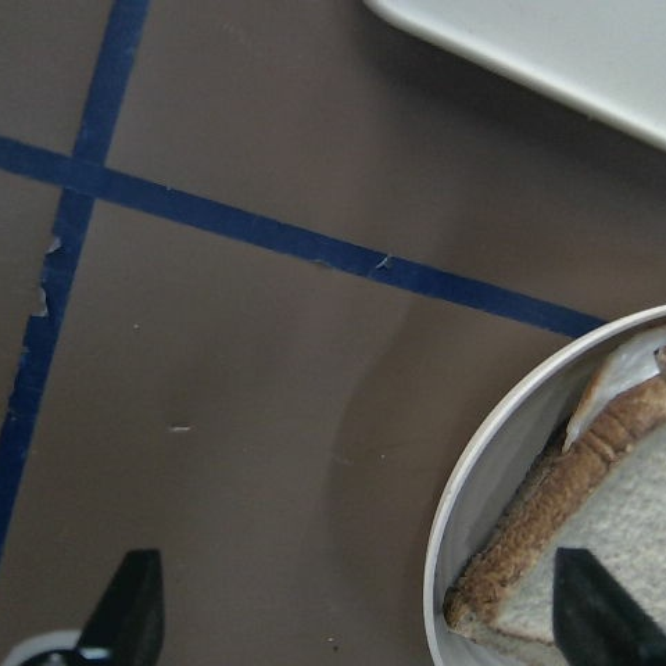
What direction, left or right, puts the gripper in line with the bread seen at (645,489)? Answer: right
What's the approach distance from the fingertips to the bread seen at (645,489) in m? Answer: 0.051
